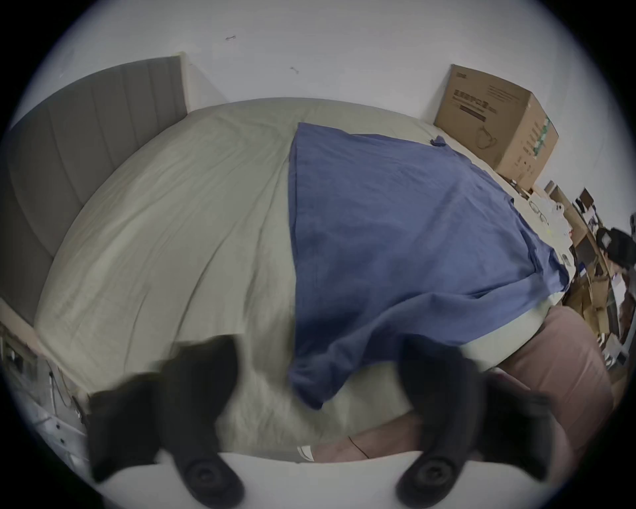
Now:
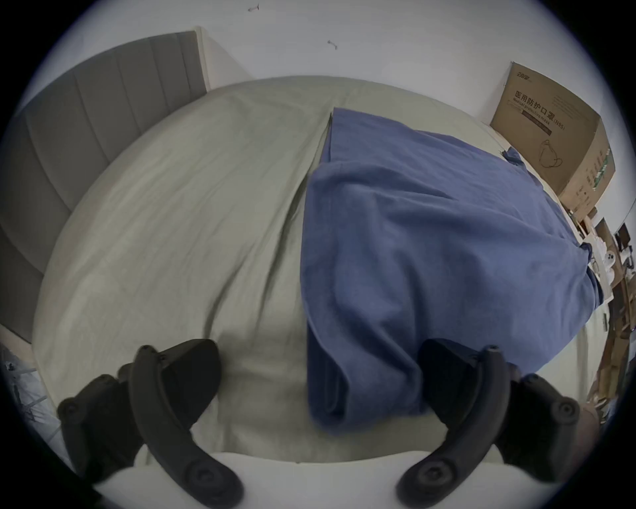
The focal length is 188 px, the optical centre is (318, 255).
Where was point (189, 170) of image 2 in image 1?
[214, 161]
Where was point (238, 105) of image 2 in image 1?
[227, 124]
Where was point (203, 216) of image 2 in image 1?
[235, 178]
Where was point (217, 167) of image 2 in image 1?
[234, 159]
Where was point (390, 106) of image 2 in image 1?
[337, 120]
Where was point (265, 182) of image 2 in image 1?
[266, 163]
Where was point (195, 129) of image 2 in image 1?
[201, 140]
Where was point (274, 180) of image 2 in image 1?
[270, 162]
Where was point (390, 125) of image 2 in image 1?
[334, 132]
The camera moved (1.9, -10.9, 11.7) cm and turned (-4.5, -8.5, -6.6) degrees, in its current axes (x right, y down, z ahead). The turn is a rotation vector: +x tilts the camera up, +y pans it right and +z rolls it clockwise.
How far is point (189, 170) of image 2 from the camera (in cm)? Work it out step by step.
In image 1: (214, 161)
Lens distortion: too large to triangulate
Depth ≈ 15.5 cm
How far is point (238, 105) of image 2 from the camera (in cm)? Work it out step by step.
In image 1: (227, 124)
Lens distortion: too large to triangulate
Depth ≈ 28.5 cm
